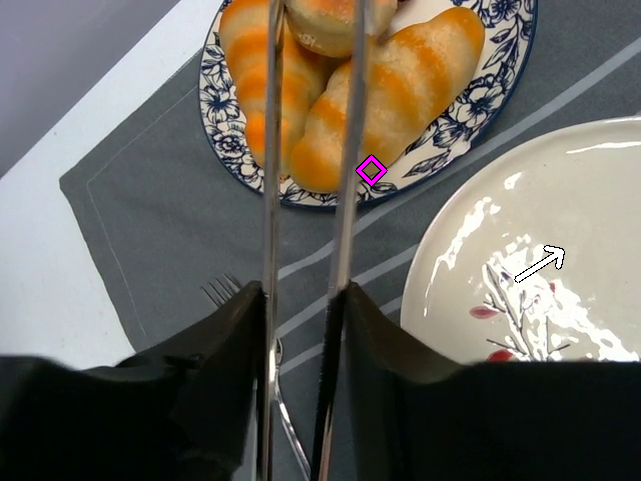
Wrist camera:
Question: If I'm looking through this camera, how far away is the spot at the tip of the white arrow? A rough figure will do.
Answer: I'd estimate 7 inches.

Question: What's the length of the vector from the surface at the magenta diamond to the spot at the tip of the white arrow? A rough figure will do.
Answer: roughly 4 inches

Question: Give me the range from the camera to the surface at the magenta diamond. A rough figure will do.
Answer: Close to 9 inches.

